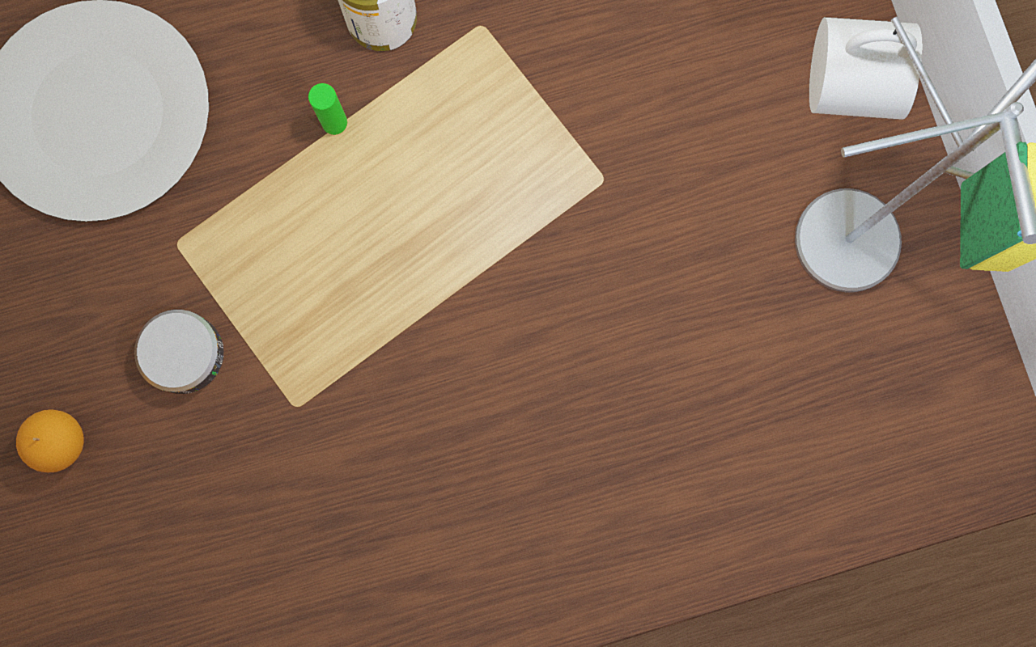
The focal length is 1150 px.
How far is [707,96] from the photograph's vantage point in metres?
1.257

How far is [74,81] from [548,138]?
1.706ft

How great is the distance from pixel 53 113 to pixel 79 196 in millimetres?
102

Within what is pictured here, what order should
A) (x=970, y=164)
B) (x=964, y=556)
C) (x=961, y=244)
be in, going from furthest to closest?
(x=964, y=556) > (x=970, y=164) > (x=961, y=244)

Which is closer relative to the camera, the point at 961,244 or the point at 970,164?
the point at 961,244

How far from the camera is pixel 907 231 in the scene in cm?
123.5

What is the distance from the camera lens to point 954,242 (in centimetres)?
123.3

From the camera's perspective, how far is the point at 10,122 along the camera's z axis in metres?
1.240

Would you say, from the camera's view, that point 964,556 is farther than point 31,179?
Yes

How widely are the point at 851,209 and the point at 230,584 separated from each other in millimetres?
758

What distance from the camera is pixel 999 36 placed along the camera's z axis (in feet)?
3.599

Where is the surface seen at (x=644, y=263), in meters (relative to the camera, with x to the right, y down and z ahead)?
(0.135, -0.064, 1.229)

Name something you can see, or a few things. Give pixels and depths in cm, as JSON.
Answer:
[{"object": "can", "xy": [179, 352], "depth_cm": 117.8}, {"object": "cylinder", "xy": [328, 108], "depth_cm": 116.8}]

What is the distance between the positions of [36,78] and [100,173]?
0.426 ft

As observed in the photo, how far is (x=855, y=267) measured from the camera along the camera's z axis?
1.215m

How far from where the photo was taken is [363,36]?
4.027 feet

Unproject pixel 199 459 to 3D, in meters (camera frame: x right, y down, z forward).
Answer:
(-0.331, 0.142, 1.196)

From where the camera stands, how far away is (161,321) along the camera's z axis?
1183mm
